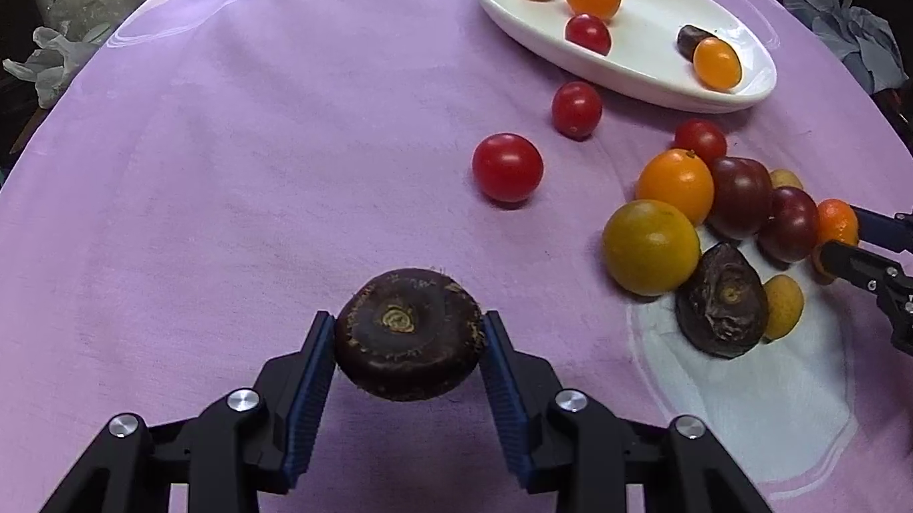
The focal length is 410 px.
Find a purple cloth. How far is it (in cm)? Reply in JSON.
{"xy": [269, 145], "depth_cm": 20.7}
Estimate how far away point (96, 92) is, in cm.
25.1
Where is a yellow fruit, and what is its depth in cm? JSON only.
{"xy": [651, 244], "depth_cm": 13.2}
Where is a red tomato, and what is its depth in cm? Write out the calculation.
Position in the image: (506, 163)
Opposite edges: (472, 167), (543, 167)
Size in pixels = 543 − 472 = 71 px
Real size ≈ 3.0 cm
Distance from the camera = focal length × real size ÷ size in pixels = 410 × 3.0 ÷ 71 = 17.3 cm
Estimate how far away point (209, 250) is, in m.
0.171
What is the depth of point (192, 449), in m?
0.061
